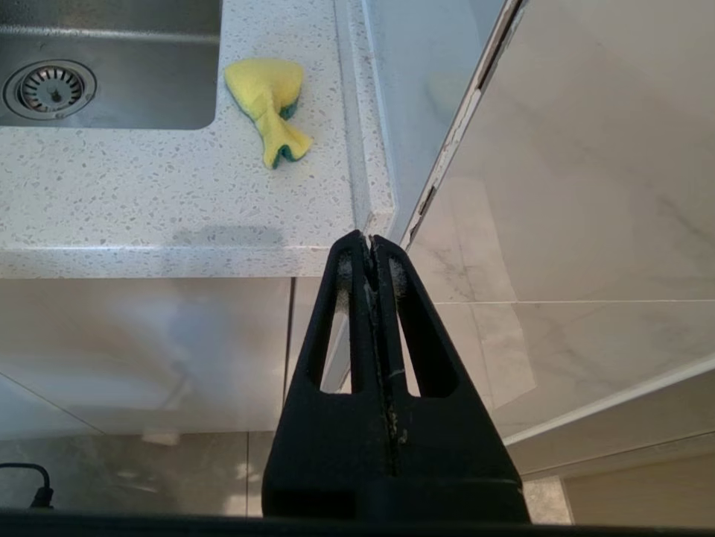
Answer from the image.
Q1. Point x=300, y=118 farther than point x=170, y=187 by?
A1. 0.045 m

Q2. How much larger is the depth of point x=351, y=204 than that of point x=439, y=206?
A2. 0.079 m

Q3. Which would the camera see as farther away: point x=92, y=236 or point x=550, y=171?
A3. point x=92, y=236

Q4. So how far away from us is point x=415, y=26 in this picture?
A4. 0.236 m

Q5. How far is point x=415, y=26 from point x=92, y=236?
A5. 0.214 m

